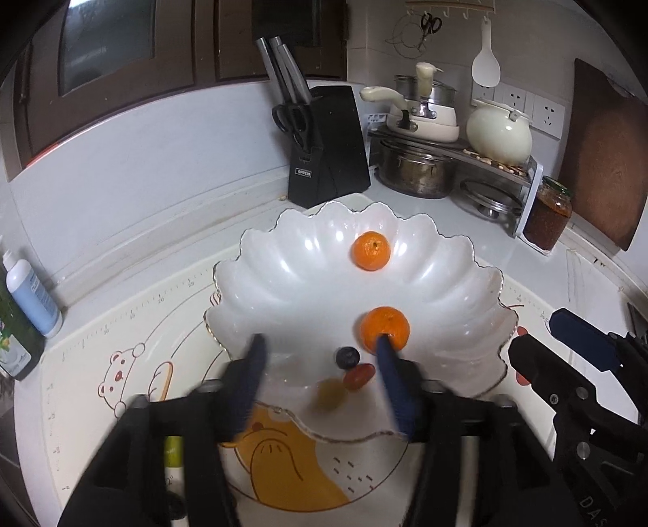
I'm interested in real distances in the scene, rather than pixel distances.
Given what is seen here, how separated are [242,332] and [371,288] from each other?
160 mm

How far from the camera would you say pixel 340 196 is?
473 mm

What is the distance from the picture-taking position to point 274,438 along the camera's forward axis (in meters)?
0.171

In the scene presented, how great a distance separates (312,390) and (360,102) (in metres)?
0.558

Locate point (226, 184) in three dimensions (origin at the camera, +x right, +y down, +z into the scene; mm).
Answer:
(-177, -171, 420)

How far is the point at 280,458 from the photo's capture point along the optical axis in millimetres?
158

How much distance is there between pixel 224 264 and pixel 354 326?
5.70 inches

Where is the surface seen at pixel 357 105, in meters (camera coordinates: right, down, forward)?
(0.080, -0.374, 0.452)

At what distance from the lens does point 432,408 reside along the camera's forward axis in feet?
0.216

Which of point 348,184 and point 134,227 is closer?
point 134,227

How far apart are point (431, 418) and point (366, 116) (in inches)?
23.04

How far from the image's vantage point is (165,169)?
0.325 meters

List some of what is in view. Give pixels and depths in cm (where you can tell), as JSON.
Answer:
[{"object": "white scalloped bowl", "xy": [300, 243], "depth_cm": 30.8}, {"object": "blueberry", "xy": [347, 358], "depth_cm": 20.7}, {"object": "wooden board", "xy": [604, 154]}, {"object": "cherry tomato", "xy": [359, 375], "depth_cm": 19.3}, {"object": "blue-white bottle", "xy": [30, 294]}, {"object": "black knife block", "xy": [326, 144], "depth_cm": 37.8}]

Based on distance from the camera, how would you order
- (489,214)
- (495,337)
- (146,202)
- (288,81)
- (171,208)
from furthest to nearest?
(489,214), (171,208), (146,202), (288,81), (495,337)

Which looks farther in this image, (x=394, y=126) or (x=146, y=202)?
(x=394, y=126)

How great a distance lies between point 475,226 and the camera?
438 mm

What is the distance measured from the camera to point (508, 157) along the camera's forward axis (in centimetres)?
35.8

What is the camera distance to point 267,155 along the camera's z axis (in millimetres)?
448
